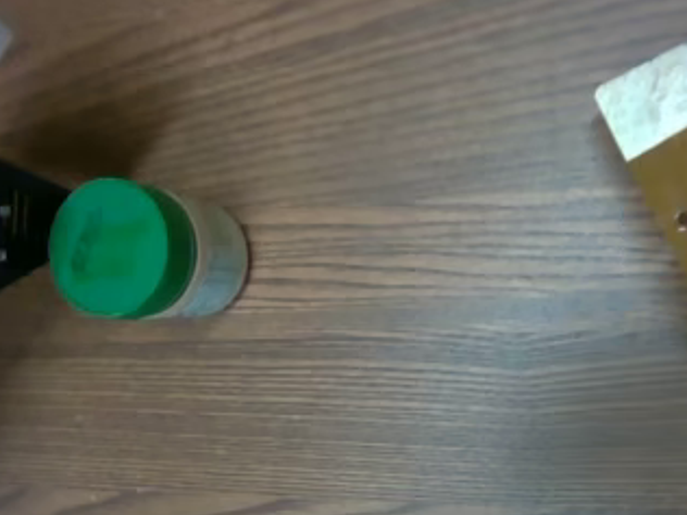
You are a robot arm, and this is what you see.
> Could the gripper sweep through the whole left half of the photo and hit the jar?
yes
> Should the operator aim the camera further right or left to push the jar out of the frame sooner?
right
